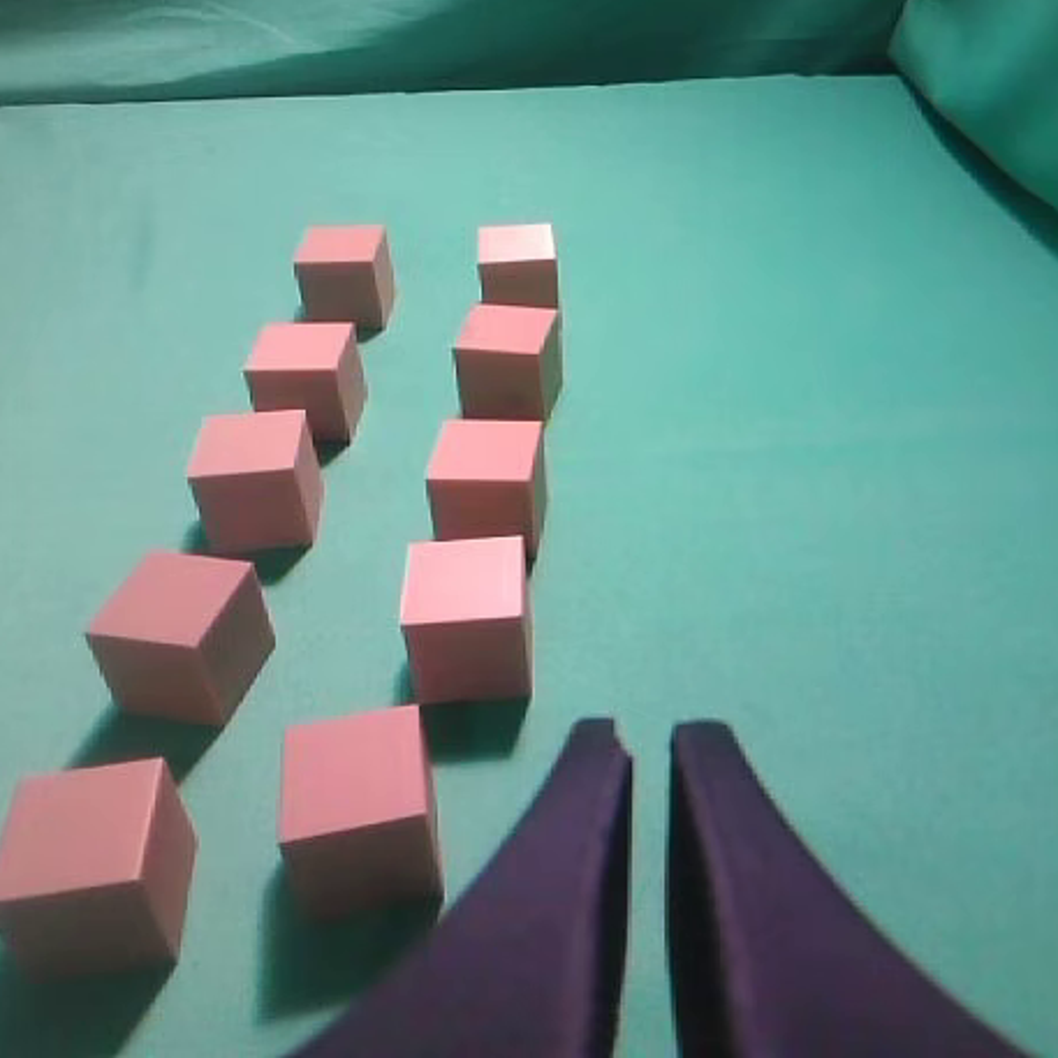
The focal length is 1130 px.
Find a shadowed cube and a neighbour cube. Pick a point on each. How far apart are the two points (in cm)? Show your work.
Shadowed cube: pixel (253, 468), depth ≈ 32.3 cm
Neighbour cube: pixel (359, 848), depth ≈ 23.0 cm
Difference across the image ≈ 9.3 cm
Depth difference = 32.3 - 23.0 = 9.3 cm
Distance = √(difference across the image² + depth difference²) = √(9.3² + 9.3²) = 13.2 cm
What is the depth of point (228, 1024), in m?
0.22
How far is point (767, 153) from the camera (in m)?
0.58
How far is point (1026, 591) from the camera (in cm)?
32.4
